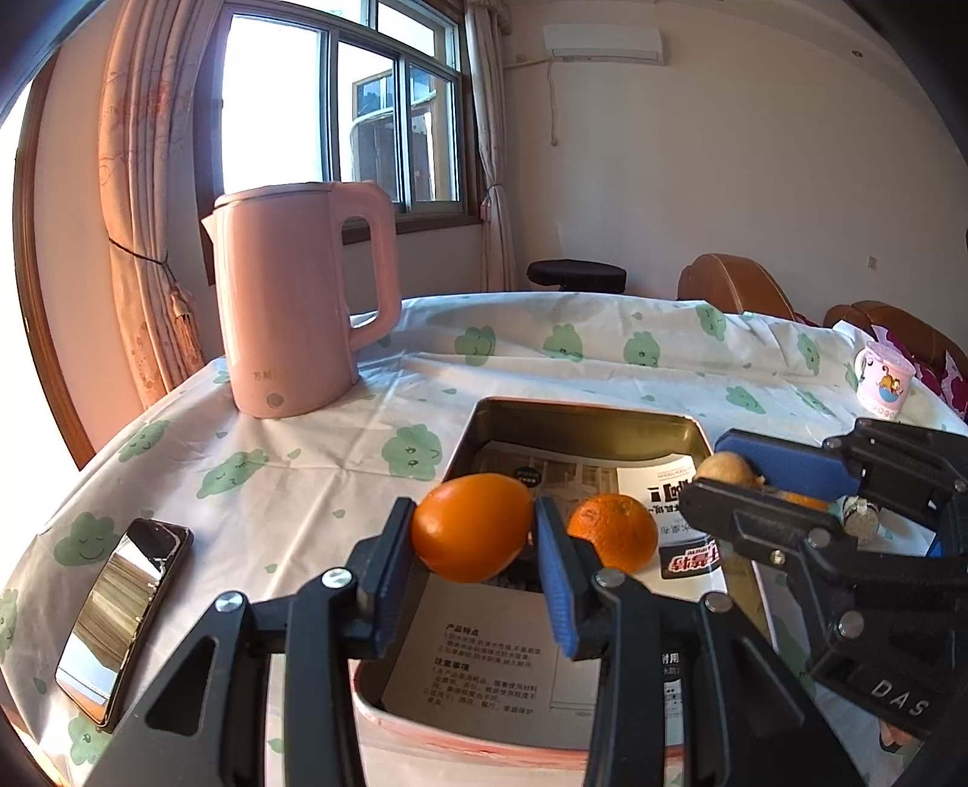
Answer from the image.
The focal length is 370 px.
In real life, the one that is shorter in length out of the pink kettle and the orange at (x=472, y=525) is the orange.
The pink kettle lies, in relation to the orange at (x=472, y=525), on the left side of it in the image.
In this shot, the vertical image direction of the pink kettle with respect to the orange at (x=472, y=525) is up.
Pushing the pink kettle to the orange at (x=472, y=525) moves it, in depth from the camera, closer
